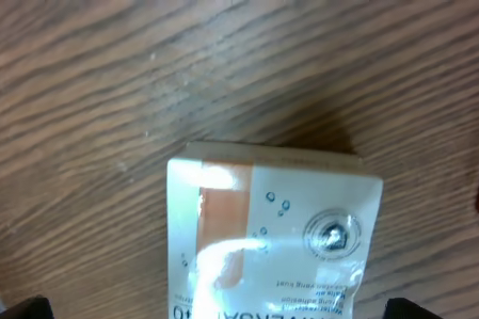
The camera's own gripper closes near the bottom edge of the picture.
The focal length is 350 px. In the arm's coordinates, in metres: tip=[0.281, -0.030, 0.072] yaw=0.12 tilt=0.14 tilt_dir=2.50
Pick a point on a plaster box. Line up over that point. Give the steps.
Plaster box: pixel (264, 256)
Going straight down, the gripper lands at: (223, 248)
Error right in the picture ≈ 0.016 m
Error up in the picture ≈ -0.002 m
Picture right, in the arm's axes = (cos(yaw), sin(yaw)) = (cos(0.12), sin(0.12)) = (0.993, 0.120)
Picture up, in the arm's axes = (-sin(yaw), cos(yaw)) = (-0.120, 0.993)
Move = error right * picture right + error up * picture up = 0.016 * (0.993, 0.120) + (-0.002) * (-0.120, 0.993) = (0.016, 0.000) m
New position = tip + move = (0.281, -0.030) + (0.016, 0.000) = (0.297, -0.030) m
Distance to move = sqrt(0.016^2 + 0.000^2) = 0.016 m
Lined up already (within 0.02 m)? 0.016 < 0.02, so yes
